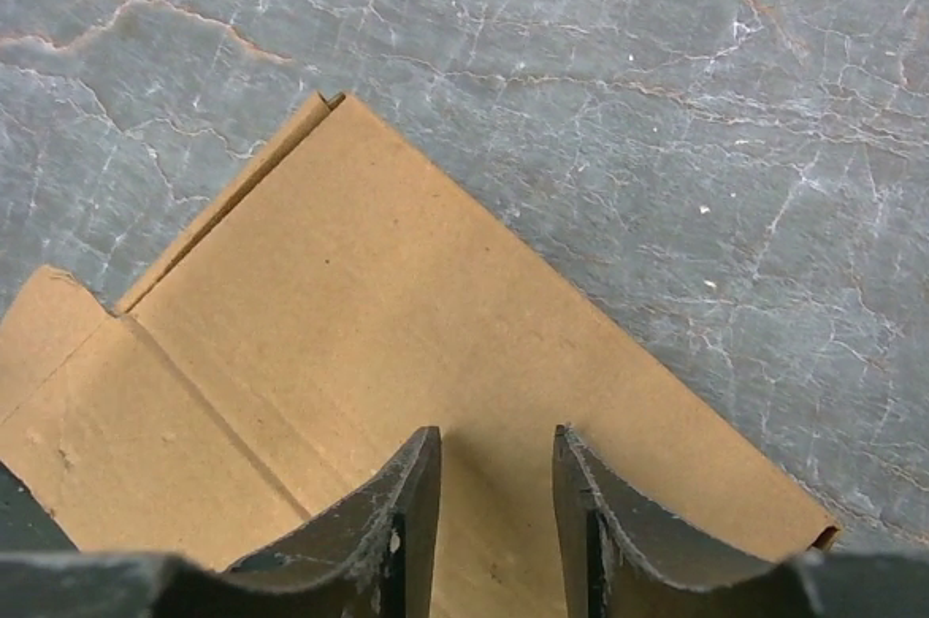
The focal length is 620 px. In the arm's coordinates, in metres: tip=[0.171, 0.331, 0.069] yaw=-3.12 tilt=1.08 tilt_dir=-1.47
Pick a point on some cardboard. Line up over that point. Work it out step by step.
Cardboard: pixel (367, 303)
Where the gripper would land: (502, 447)
Gap right in the picture ≈ -0.036 m
Gap up in the picture ≈ 0.039 m
Picture right, in the arm's axes = (cos(yaw), sin(yaw)) = (cos(-3.12), sin(-3.12)) = (-1.000, -0.022)
Picture up, in the arm's axes = (-sin(yaw), cos(yaw)) = (0.022, -1.000)
Move = gap right × picture right + gap up × picture up = -0.036 × (-1.000, -0.022) + 0.039 × (0.022, -1.000) = (0.037, -0.038) m
Goal = tip + move = (0.171, 0.331) + (0.037, -0.038) = (0.208, 0.293) m
Distance to move = √(0.037² + (-0.038)²) = 0.053 m
Already lined up (within 0.02 m)? 0.053 ≥ 0.02, so no
